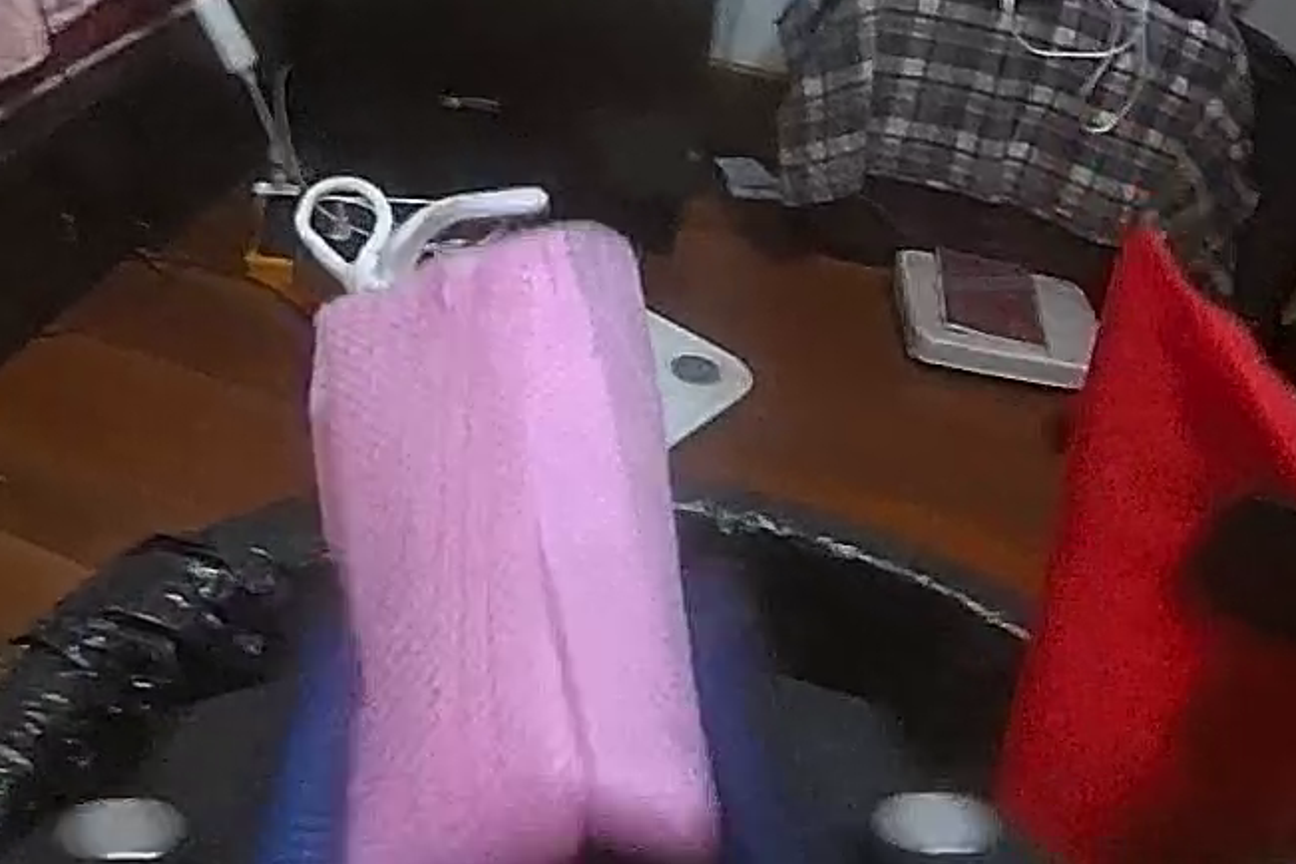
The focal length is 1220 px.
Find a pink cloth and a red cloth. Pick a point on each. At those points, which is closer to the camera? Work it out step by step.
Pink cloth: pixel (482, 403), depth ≈ 11.5 cm
Red cloth: pixel (1179, 753), depth ≈ 15.5 cm
Compare the depths: 11.5 < 15.5
Answer: pink cloth
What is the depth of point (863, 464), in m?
1.22
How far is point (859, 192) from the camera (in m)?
1.55
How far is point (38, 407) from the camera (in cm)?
115.1
